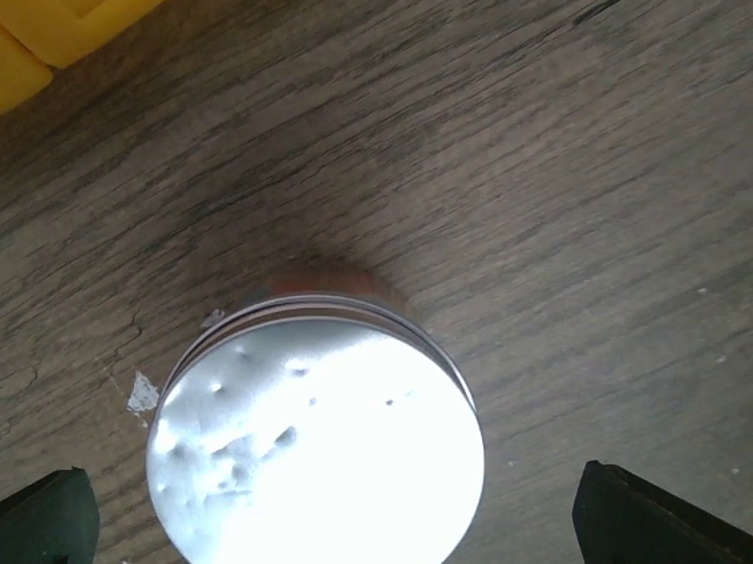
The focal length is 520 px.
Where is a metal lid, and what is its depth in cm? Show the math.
Location: (318, 450)
Edge pixels: (148, 465), (482, 465)
Apparent size = 482 - 148 = 334 px
Real size ≈ 8.1 cm
Distance = focal length · real size / apparent size = 520 · 8.1 / 334 = 12.6 cm
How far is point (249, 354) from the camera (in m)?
0.117
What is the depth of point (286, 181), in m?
0.175
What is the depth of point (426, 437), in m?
0.123
